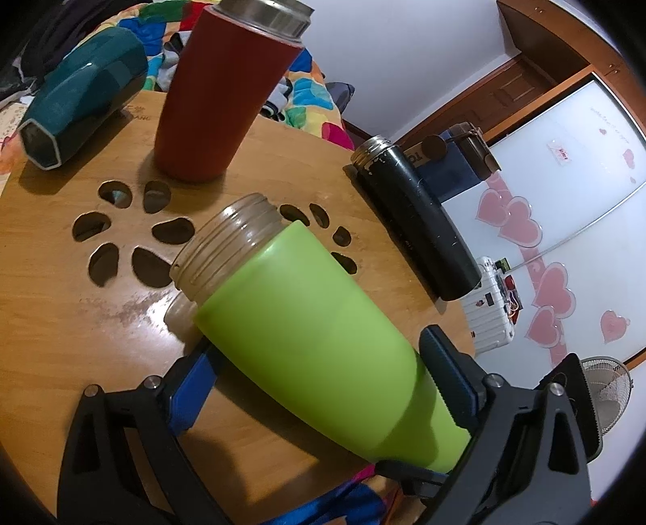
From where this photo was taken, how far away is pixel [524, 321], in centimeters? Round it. It's about 97 cm away.
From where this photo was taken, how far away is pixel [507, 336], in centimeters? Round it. It's about 70 cm away.
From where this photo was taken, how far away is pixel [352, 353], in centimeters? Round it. It's about 9 cm away.
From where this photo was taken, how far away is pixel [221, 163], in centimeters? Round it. It's about 14 cm away.
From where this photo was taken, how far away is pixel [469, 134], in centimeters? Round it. It's about 23 cm away.
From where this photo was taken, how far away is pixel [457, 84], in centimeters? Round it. It's about 173 cm away.
